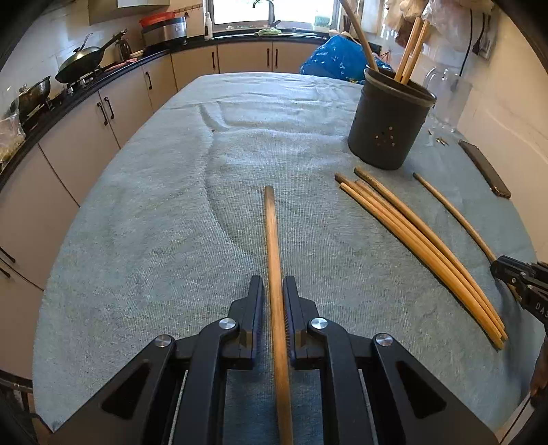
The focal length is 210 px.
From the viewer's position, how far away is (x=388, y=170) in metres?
0.207

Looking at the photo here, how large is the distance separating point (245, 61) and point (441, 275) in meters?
1.519

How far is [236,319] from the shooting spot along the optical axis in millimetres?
81

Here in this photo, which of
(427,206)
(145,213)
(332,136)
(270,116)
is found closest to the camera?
(145,213)

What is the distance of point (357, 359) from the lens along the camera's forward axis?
0.062 meters

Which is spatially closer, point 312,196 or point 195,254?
point 195,254

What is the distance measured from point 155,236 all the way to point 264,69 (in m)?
1.447

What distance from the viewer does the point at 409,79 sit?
0.525ft

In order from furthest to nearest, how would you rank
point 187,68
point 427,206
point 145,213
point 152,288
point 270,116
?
1. point 187,68
2. point 270,116
3. point 427,206
4. point 145,213
5. point 152,288

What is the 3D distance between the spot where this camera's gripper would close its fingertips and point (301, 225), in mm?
51

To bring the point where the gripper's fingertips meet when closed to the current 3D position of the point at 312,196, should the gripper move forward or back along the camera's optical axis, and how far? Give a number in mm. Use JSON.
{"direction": "forward", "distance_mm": 46}

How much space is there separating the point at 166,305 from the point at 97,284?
0.221ft

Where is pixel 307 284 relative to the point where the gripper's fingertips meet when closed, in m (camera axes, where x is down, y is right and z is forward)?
(0.001, 0.022, 0.001)

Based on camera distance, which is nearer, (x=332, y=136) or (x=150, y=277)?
(x=150, y=277)

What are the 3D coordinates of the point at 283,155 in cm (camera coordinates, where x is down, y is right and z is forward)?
(-7.5, 1.0, 20.8)

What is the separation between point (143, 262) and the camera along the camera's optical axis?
13.2cm

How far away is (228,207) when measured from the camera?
0.165 m

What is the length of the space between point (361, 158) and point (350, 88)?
1.042ft

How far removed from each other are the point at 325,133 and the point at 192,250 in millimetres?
208

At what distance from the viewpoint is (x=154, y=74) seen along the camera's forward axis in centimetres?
90.7

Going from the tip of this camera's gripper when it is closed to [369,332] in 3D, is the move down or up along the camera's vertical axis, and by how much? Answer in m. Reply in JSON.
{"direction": "down", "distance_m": 0.031}

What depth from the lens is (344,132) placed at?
247mm

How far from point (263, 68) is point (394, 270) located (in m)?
1.475

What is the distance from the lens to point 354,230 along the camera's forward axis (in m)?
0.157

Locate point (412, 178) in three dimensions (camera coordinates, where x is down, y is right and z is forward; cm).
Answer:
(-5.8, 16.3, 20.3)

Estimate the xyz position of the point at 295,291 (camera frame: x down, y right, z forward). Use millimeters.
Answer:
(31, 11, 100)

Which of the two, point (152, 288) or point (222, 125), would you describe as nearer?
point (152, 288)
